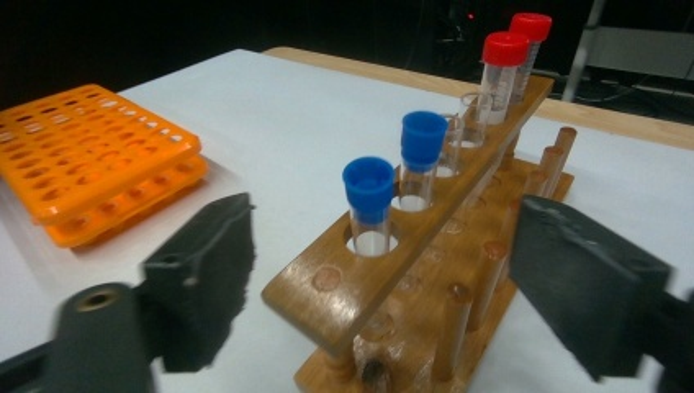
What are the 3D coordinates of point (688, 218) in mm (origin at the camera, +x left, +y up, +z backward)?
(-239, -16, -248)

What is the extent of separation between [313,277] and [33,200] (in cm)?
23.4

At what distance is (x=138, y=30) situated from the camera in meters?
1.065

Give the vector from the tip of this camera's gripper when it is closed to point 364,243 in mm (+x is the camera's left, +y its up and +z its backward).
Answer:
(3, -10, -14)

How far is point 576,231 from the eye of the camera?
7.3 cm

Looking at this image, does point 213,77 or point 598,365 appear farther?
point 213,77

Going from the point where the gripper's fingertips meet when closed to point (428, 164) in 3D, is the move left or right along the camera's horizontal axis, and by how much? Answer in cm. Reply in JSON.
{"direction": "right", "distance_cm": 2.1}

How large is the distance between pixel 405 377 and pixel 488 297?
0.054 metres

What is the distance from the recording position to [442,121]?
12.6 centimetres

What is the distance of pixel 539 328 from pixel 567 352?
0.65 inches

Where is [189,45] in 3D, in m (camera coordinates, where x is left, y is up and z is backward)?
(0.542, 0.520, -1.218)

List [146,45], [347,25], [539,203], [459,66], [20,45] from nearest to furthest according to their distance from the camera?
[539,203] < [20,45] < [146,45] < [347,25] < [459,66]

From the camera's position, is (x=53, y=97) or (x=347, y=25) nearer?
(x=53, y=97)

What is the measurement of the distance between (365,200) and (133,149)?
0.270 metres

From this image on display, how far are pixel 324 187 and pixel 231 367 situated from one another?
16.1 cm

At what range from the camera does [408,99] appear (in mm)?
435

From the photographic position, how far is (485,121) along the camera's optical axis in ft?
0.588

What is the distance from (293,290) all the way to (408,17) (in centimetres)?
156.3

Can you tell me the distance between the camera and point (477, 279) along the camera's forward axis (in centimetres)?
15.5

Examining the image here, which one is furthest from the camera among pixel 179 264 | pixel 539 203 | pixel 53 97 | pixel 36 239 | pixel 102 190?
pixel 53 97

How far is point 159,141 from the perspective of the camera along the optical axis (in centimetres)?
29.7

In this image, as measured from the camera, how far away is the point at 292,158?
35.2cm

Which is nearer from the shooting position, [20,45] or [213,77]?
[213,77]

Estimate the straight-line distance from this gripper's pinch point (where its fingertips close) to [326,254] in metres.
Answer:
0.031

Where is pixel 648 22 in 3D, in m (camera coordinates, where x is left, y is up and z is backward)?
(-1.193, 0.686, -1.396)

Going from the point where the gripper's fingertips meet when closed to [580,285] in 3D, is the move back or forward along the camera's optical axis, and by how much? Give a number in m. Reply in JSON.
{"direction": "back", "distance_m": 0.042}

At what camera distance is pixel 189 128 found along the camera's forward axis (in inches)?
16.60
